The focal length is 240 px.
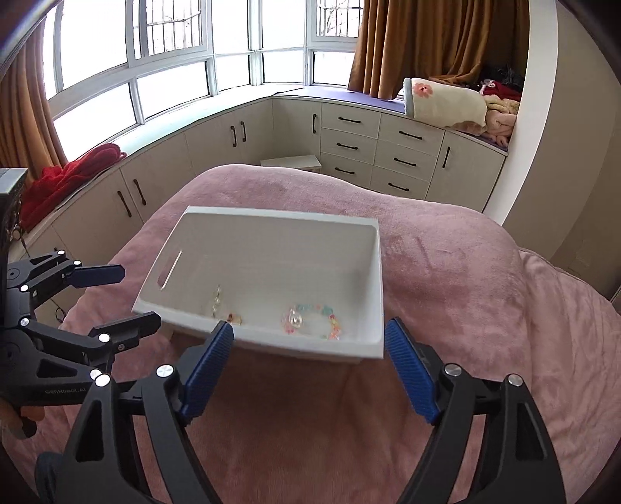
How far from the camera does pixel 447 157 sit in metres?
1.05

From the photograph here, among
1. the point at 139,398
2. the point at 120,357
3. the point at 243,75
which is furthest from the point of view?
the point at 243,75

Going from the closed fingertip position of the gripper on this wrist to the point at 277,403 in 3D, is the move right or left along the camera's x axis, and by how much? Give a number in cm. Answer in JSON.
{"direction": "left", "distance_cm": 4.1}

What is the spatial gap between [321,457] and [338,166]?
58.21 inches

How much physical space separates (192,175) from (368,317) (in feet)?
3.60

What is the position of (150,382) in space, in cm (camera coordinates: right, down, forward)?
(-5.8, 4.6, 6.4)

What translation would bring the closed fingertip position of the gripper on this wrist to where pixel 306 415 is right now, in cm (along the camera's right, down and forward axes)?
(-0.6, 15.2, 11.1)

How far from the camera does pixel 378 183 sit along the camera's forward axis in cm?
138.2

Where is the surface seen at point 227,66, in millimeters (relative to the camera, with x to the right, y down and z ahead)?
(-704, -1627, 1452)

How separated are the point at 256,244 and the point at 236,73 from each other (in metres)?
2.11

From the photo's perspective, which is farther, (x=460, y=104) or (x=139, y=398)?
(x=460, y=104)

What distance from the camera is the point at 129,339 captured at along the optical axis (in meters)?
0.11

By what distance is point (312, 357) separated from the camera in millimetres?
283

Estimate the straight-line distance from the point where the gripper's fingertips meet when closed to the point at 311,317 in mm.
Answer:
206

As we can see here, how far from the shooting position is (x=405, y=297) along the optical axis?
1.053ft

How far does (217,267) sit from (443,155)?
4.058 ft

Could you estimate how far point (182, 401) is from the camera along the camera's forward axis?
64 millimetres

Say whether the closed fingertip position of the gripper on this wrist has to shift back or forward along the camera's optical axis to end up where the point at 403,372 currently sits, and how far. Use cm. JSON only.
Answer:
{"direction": "back", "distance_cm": 3.4}

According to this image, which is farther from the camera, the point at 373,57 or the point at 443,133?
the point at 373,57

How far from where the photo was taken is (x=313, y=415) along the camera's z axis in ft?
0.79

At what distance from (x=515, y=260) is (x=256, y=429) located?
490 millimetres

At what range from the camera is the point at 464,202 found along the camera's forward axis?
1.16 m

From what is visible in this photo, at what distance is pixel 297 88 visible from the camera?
57.25 inches

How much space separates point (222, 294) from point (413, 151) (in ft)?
4.04

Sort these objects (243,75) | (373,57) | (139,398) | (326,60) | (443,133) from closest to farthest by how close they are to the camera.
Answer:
1. (139,398)
2. (443,133)
3. (373,57)
4. (326,60)
5. (243,75)

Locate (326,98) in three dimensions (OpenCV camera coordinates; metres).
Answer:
(0.092, -0.927, 1.159)
